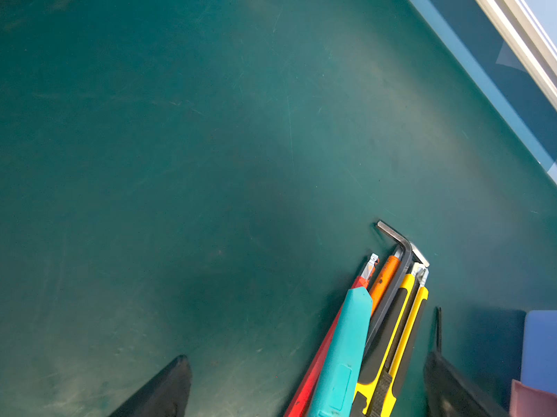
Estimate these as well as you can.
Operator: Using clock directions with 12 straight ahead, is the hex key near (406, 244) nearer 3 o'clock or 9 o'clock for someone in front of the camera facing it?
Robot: 9 o'clock
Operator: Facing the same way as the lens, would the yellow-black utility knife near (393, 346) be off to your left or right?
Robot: right
